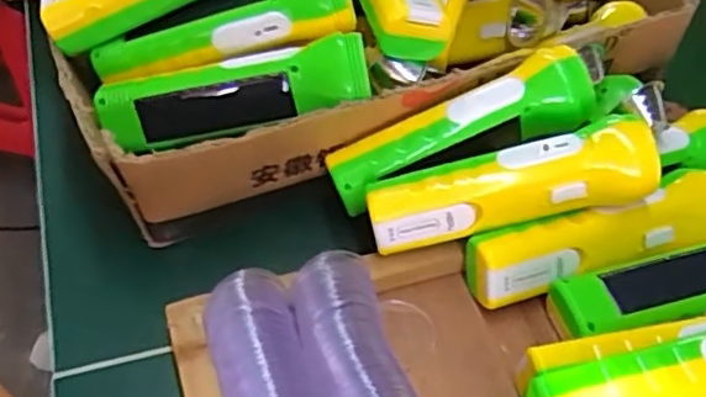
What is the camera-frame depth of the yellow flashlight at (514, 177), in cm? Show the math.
Edge pixels: (372, 229), (659, 149)
True size across the line of sight ≈ 17.3 cm
Size in pixels = sqrt((659 - 372)^2 + (229 - 149)^2) = 298 px
Focal length ≈ 730 px
Depth = focal length * true size / size in pixels = 730 * 17.3 / 298 = 42.4 cm
